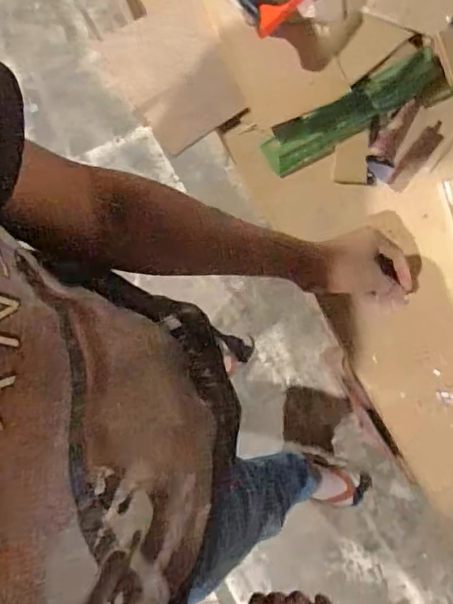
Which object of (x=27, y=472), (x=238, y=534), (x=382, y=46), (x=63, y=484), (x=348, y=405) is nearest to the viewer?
(x=27, y=472)

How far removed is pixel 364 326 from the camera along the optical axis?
0.626 meters

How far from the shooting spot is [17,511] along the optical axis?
262 millimetres

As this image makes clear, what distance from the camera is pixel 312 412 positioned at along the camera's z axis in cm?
135.3

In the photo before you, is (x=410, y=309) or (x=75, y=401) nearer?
(x=75, y=401)

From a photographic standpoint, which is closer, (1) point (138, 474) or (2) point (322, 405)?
(1) point (138, 474)

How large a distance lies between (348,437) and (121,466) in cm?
106.7

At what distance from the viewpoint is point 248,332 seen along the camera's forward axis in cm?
134.7

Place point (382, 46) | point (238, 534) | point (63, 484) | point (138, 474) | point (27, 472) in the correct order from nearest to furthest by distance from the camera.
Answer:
1. point (27, 472)
2. point (63, 484)
3. point (138, 474)
4. point (382, 46)
5. point (238, 534)

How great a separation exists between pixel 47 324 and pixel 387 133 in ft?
1.579

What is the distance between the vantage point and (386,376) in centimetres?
61.4

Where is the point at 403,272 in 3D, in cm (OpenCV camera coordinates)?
(20.5, -3.5, 57.5)

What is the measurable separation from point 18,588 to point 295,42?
23.20 inches

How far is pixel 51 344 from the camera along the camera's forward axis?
0.278 m

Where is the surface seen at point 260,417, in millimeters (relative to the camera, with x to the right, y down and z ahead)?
(91, 272, 1346)

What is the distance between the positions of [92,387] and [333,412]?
109.8cm

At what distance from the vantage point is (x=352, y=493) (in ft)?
4.202

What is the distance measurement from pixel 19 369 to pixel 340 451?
3.865 feet

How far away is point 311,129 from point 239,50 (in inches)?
5.46

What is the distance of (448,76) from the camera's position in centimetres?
58.0

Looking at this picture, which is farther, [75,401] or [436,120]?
[436,120]

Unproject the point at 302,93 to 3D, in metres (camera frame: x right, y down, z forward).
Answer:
(0.095, -0.262, 0.599)

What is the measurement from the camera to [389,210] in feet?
2.012
